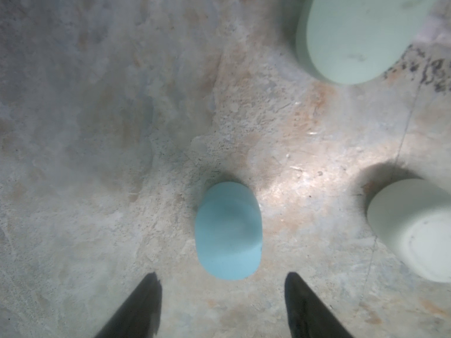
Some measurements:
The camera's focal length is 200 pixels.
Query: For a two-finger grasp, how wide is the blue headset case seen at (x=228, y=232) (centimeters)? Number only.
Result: 4.0
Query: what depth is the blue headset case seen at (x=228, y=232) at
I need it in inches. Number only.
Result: 4.6
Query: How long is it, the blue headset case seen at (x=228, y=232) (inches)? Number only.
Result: 2.4
